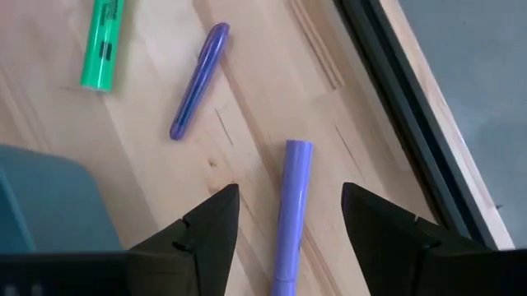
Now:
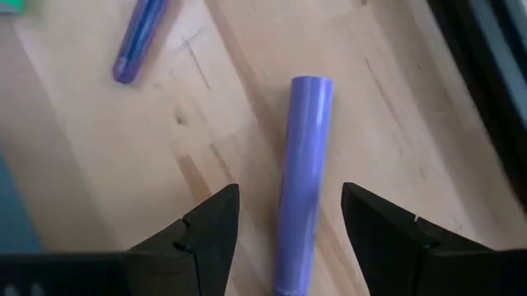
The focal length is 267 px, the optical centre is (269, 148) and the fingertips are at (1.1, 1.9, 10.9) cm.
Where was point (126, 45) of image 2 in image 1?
[179, 116]
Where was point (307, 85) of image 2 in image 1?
[296, 146]
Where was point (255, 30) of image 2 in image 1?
[263, 105]
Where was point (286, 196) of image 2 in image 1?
[282, 215]
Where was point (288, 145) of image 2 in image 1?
[283, 183]
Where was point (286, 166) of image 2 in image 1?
[282, 197]
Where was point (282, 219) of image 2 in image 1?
[280, 230]
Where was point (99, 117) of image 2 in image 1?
[158, 162]
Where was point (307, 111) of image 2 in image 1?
[296, 163]
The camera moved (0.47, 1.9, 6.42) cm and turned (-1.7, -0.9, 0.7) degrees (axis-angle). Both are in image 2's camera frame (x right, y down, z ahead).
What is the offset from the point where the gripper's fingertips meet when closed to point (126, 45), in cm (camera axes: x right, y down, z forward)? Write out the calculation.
In image 1: (179, 116)
Lens distortion: small
Corrected for the turn = (179, 116) rotated by (1.7, 0.9, -0.7) degrees = (183, 109)
Disparity in y = 109 - 45 = 64 px
Pixels from centre = 109 - 148 = -39 px
Depth = (focal length * move down - pixels from centre * move ahead) / disparity = (267 * 1.9 - (-39) * 6.42) / 64 = (507.3 - (-250.38)) / 64 = 757.68 / 64 = 11.8 cm
Right of the camera = (x - centre x) * depth / focal length = (126 - 269) * 11.8 / 267 = -6.3 cm
Down from the camera = (y - centre y) * depth / focal length = (45 - 148) * 11.8 / 267 = -4.6 cm
From the fingertips = (right, down, depth) - fingertips = (-6.3, -4.6, 11.8) - (1.1, 1.9, 10.9) = (-7.4, -6.5, 0.9) cm
Between the fingers? no
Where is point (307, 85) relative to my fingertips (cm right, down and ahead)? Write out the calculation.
In image 1: (296, 146)
Lens distortion: small
Corrected for the turn = (296, 146) rotated by (1.7, 0.9, -0.7) degrees = (300, 138)
Disparity in y = 138 - 85 = 53 px
Pixels from centre = 138 - 148 = -10 px
Depth = (focal length * move down - pixels from centre * move ahead) / disparity = (267 * 1.9 - (-10) * 6.42) / 53 = (507.3 - (-64.2)) / 53 = 571.5 / 53 = 10.8 cm
Right of the camera = (x - centre x) * depth / focal length = (307 - 269) * 10.8 / 267 = 1.5 cm
Down from the camera = (y - centre y) * depth / focal length = (85 - 148) * 10.8 / 267 = -2.5 cm
From the fingertips = (right, down, depth) - fingertips = (1.5, -2.5, 10.8) - (1.1, 1.9, 10.9) = (0.4, -4.4, -0.1) cm
Between the fingers? no
